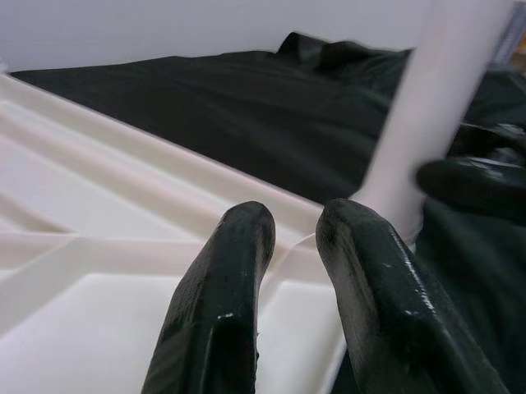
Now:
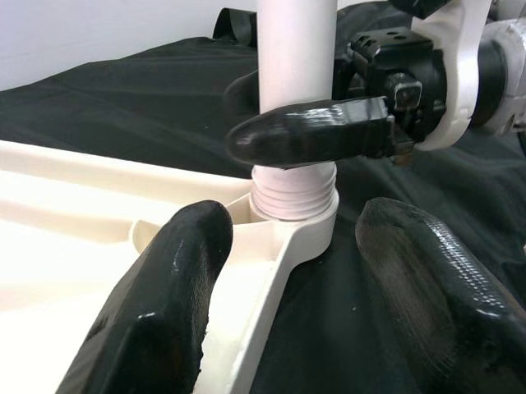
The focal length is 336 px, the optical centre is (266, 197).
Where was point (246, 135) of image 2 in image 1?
moved
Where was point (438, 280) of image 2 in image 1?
on the gripper
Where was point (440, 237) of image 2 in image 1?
on the gripper
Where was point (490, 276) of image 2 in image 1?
on the gripper
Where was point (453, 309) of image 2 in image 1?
on the gripper
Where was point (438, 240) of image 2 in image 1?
on the gripper
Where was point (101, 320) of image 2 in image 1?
on the gripper
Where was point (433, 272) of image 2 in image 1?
on the gripper
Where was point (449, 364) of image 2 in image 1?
on the gripper
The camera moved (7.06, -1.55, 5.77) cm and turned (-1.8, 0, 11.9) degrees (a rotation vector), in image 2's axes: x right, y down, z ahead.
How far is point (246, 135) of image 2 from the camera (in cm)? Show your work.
In image 1: it moved, so can't triangulate
Depth by eye ≈ 13.8 cm
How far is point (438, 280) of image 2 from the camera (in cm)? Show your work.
In image 1: it moves with the camera, so can't triangulate
Depth by eye ≈ 6.3 cm
